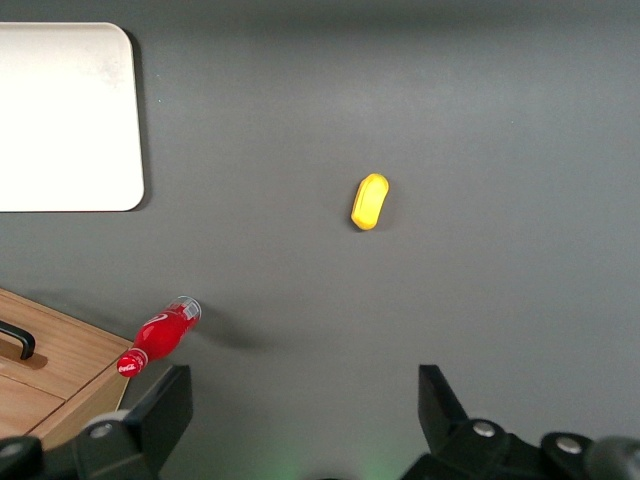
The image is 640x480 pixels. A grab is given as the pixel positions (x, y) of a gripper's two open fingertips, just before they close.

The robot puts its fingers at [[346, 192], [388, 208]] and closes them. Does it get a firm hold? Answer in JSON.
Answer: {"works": true}

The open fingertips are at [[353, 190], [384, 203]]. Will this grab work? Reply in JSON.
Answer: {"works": true}

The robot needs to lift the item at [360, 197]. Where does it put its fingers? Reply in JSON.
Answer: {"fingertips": [[349, 194], [385, 206]]}

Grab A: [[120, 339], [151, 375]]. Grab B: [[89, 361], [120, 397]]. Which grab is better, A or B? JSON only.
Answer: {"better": "A", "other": "misses"}

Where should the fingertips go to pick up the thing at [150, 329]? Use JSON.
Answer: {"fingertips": [[123, 332], [156, 378]]}

